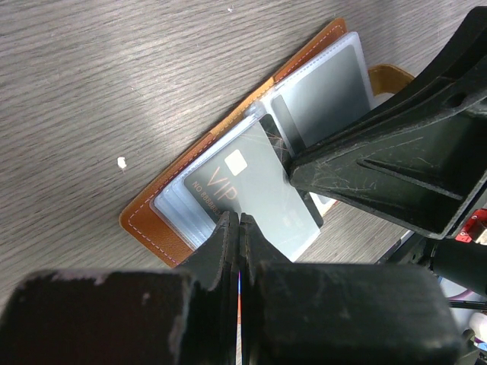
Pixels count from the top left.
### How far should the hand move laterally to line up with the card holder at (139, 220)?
1.7 in to the left.

